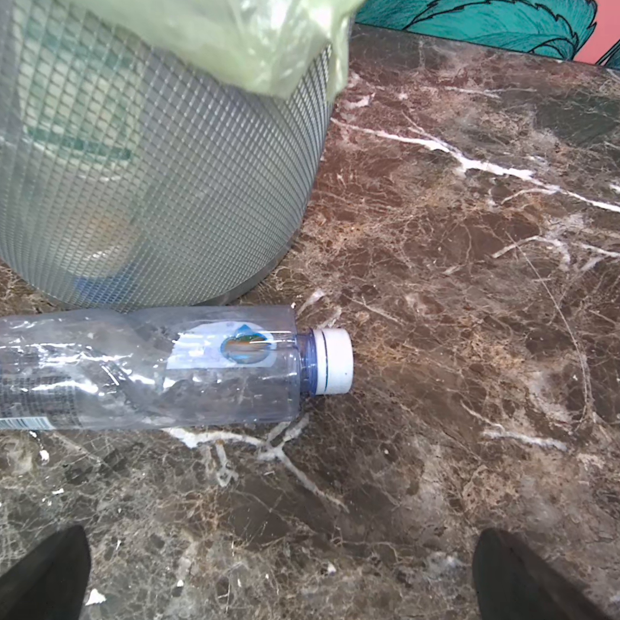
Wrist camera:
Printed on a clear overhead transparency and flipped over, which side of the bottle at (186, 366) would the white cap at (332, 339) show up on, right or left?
left
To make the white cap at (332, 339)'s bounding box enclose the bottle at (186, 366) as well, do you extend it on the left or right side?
left
